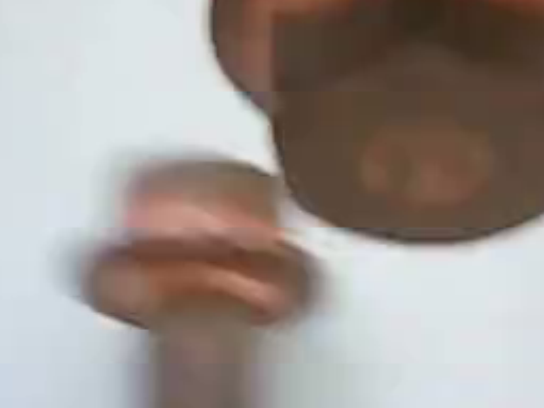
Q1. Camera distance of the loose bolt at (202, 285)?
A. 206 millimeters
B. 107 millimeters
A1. A.

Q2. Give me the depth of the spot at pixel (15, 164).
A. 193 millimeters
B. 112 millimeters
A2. A.

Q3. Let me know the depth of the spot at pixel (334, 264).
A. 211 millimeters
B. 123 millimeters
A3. A.

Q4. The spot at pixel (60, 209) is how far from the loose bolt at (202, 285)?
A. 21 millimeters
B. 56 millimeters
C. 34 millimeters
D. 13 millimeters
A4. C.

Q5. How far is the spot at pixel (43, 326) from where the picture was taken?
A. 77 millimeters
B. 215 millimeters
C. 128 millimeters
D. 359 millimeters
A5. B.

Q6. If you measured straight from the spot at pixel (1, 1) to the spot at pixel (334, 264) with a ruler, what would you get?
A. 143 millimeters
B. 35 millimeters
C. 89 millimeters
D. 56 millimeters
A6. C.

